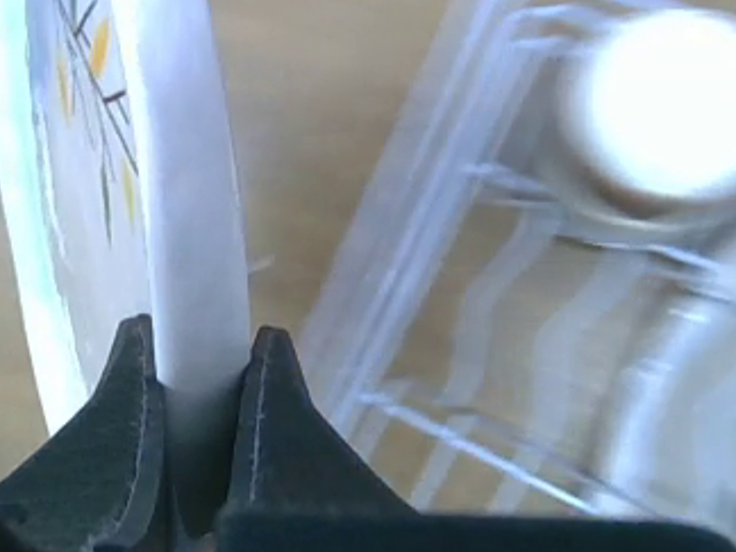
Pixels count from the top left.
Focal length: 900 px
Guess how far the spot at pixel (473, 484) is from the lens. 40.8 centimetres
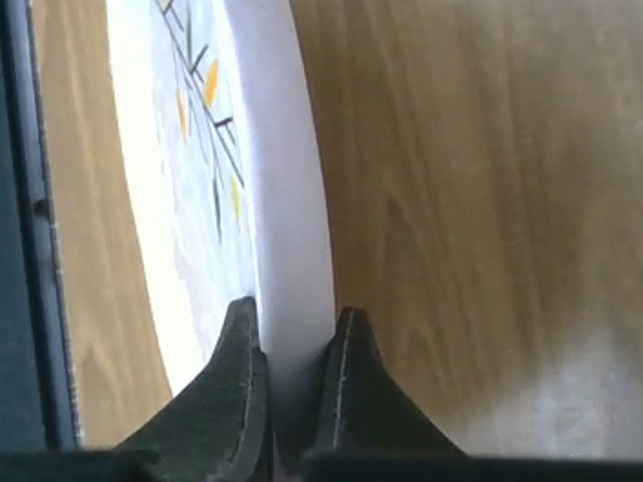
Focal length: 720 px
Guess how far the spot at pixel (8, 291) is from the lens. 37.6 centimetres
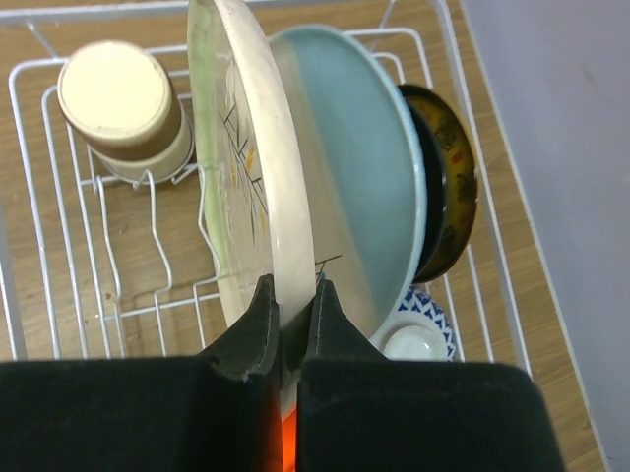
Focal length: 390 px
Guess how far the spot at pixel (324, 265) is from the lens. 23.7 centimetres
